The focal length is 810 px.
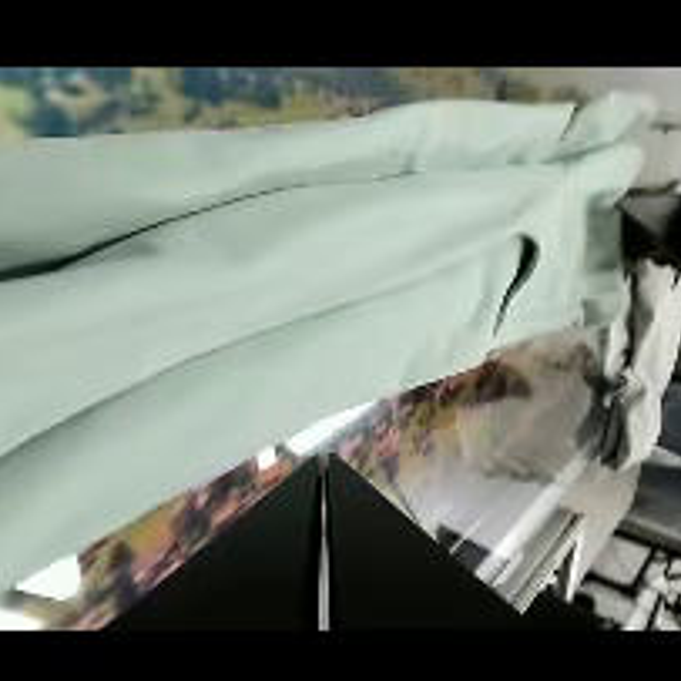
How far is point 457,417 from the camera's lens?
1.967ft

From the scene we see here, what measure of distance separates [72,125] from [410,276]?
21.0 centimetres

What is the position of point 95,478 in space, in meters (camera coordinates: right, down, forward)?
(-0.085, 0.048, 0.278)

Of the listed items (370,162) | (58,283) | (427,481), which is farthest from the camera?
(427,481)

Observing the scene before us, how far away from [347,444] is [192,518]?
33.9 centimetres

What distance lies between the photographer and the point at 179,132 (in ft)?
0.947

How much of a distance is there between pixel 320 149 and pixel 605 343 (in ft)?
1.957

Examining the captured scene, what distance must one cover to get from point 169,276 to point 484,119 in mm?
238

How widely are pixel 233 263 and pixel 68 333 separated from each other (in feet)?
0.235

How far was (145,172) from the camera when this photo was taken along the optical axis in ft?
0.874

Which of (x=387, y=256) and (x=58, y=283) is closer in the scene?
(x=58, y=283)

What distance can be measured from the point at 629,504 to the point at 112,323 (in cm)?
113.2

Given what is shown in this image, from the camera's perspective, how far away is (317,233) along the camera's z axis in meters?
0.337

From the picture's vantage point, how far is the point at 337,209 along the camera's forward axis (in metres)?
0.347

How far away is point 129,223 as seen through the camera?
267 mm

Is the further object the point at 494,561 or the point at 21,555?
the point at 494,561

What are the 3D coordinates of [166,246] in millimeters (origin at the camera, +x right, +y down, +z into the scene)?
(-60, -32, 276)

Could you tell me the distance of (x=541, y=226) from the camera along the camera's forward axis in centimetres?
54.2

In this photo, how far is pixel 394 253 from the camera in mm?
397

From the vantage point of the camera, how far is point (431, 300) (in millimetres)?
451

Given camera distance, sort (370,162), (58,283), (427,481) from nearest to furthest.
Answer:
(58,283)
(370,162)
(427,481)

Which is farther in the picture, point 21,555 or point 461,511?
point 461,511

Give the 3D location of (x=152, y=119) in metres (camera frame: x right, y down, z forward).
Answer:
(-0.066, -0.078, 0.285)
